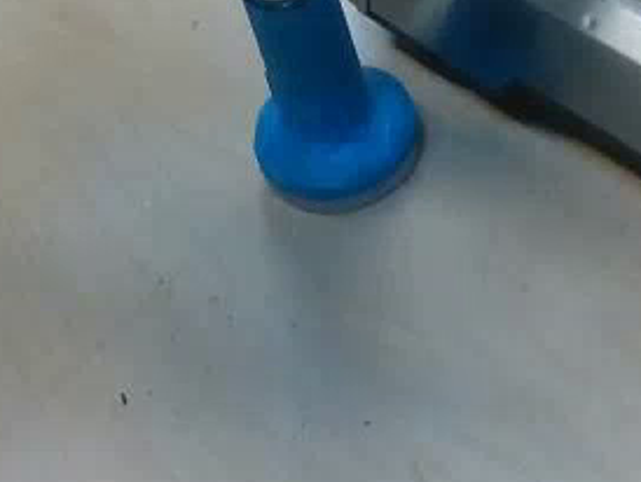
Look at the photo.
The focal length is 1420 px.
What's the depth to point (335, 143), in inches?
16.7 inches.

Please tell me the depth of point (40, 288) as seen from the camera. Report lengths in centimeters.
44.3 centimeters.

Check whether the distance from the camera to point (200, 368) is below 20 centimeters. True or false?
False.

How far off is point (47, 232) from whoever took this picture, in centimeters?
45.6 centimeters.

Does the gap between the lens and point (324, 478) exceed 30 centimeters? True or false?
True.

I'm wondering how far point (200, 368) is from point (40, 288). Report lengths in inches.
2.6 inches.

